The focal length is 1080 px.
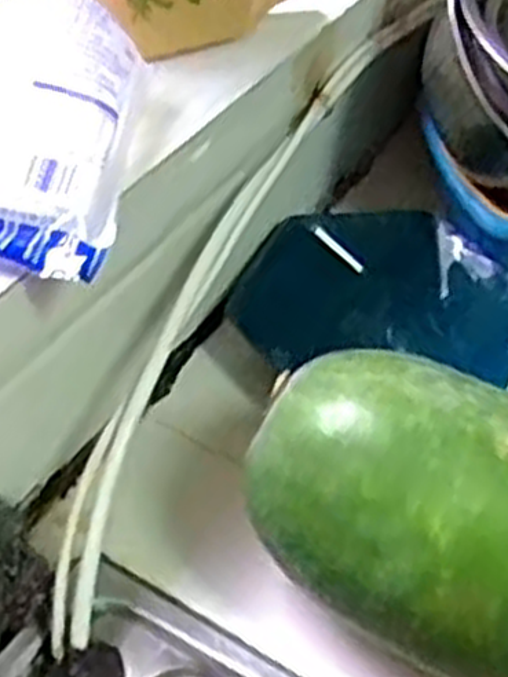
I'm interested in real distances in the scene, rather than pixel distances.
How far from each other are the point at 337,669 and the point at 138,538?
141 millimetres

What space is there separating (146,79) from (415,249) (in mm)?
253

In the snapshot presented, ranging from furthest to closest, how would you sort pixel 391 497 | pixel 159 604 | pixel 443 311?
pixel 443 311
pixel 159 604
pixel 391 497

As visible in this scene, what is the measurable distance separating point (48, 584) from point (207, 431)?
15.0cm

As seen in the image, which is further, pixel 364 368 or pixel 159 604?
pixel 159 604

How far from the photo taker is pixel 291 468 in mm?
545

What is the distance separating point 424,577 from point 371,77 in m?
0.460

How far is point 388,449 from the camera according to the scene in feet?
1.711

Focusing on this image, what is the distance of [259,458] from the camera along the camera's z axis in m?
0.562

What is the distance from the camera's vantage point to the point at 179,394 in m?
0.718

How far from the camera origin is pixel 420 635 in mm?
533

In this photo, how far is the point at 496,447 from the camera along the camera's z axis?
533 mm

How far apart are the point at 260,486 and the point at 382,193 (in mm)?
420

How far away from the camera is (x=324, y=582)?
548 millimetres

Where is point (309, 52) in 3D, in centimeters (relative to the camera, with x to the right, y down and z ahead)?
(3.7, -19.4, 71.7)

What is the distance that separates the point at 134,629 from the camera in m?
0.611

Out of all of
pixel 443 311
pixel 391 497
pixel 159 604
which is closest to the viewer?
pixel 391 497

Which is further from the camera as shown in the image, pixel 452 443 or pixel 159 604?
pixel 159 604

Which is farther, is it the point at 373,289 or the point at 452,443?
the point at 373,289

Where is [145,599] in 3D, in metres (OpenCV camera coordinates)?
(-0.060, 0.145, 0.623)

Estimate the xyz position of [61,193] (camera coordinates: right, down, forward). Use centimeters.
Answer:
(-9.9, -7.5, 55.5)

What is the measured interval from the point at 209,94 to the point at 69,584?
297 mm

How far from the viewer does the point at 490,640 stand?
20.51 inches
